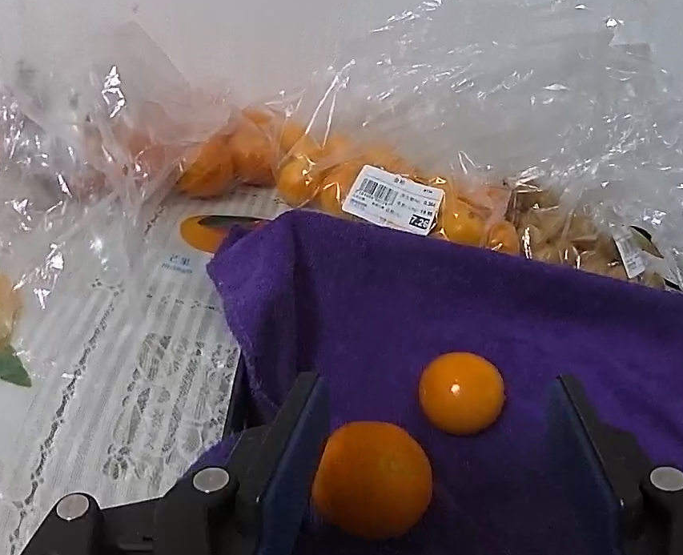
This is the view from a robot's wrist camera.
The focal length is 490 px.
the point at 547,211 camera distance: 32.4 cm.
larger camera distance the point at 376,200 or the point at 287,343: The point at 376,200.
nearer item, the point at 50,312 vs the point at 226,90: The point at 50,312.
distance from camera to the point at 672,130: 28.8 cm.
